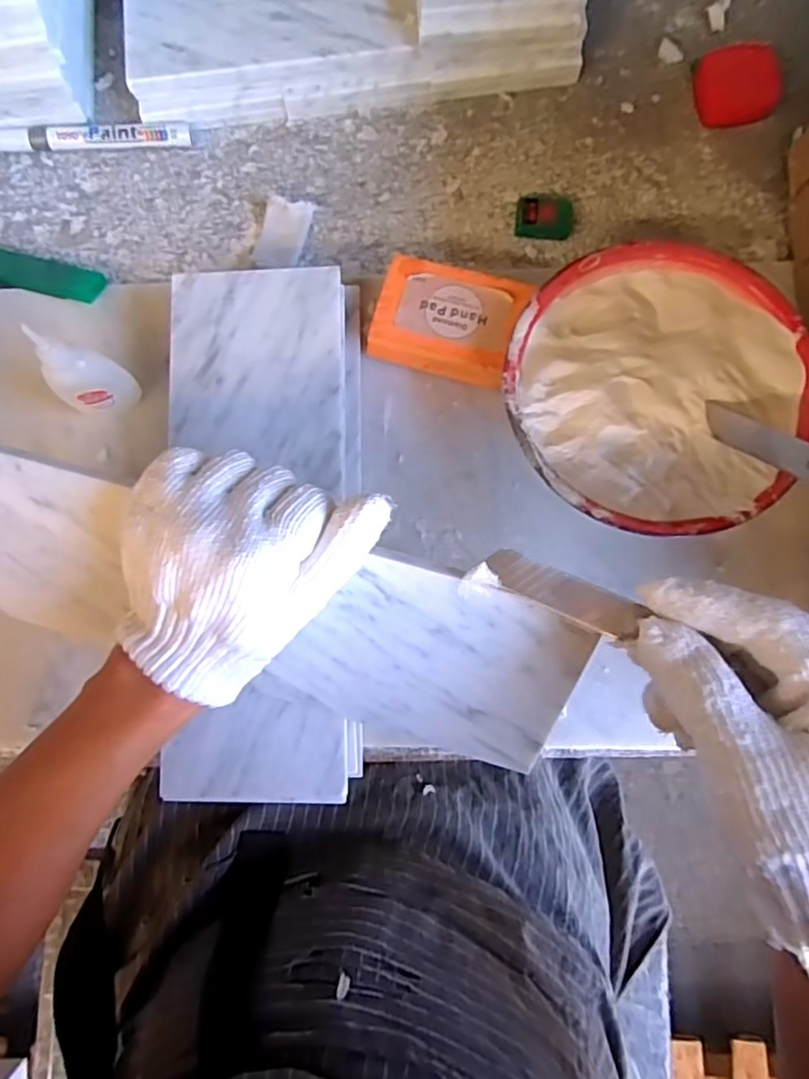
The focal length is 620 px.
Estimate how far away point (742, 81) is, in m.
0.409
